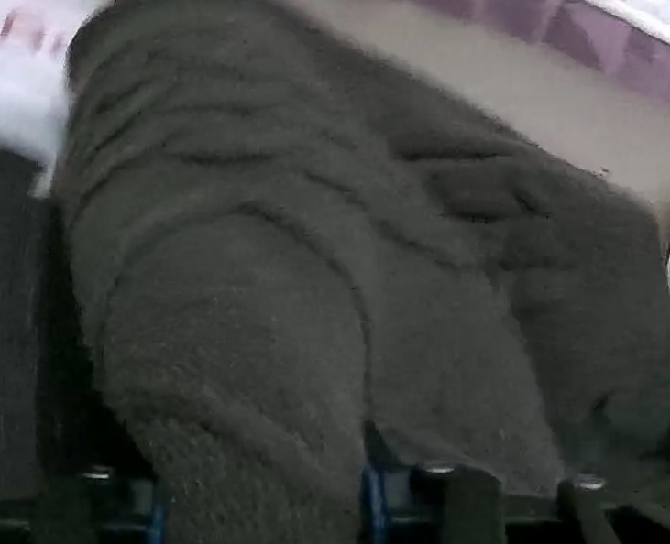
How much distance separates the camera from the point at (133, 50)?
19.5 cm
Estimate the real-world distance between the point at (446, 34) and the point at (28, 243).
33.4 cm
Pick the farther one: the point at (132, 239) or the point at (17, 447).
The point at (17, 447)
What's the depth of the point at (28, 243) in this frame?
22.5 cm
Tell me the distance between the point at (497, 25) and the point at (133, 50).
31.7 cm
